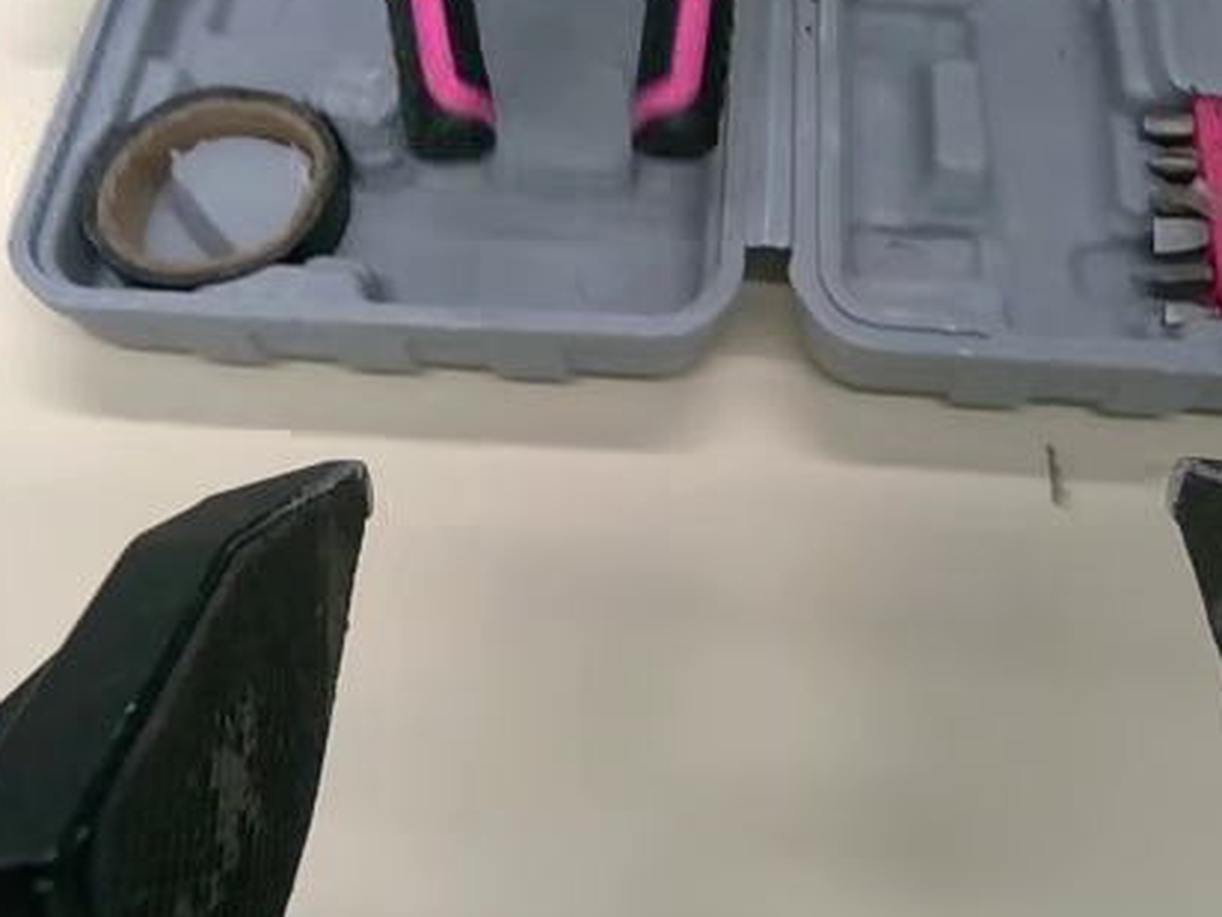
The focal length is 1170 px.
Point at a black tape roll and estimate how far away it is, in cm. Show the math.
Location: (140, 152)
Opposite edges: (82, 218), (341, 153)
Apparent size = sqrt((341 - 82)**2 + (218 - 153)**2) = 267 px
Actual size ~ 4.4 cm
Distance from the camera = focal length * actual size / apparent size = 1170 * 4.4 / 267 = 19.3 cm
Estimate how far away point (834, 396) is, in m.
0.20
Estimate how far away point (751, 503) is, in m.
0.19
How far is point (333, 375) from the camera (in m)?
0.20
